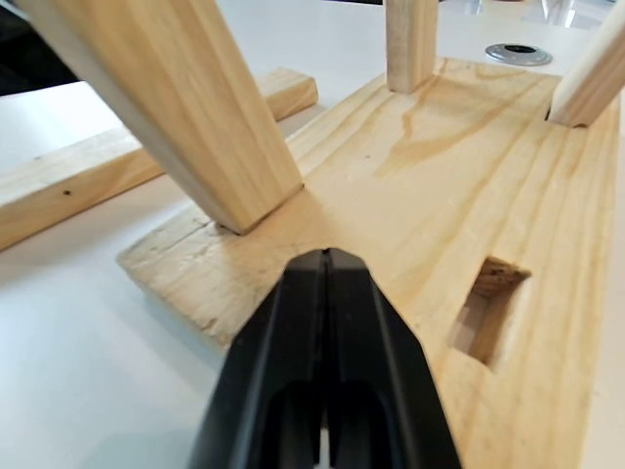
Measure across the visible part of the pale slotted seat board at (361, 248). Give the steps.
Real span ≈ 15.8 cm
Opposite edges: (169, 221), (603, 284)
Span in pixels = √((603 − 169)² + (284 − 221)²) = 439 px
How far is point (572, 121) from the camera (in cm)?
15.3
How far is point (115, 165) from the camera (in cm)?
17.0
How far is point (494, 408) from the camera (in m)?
0.076
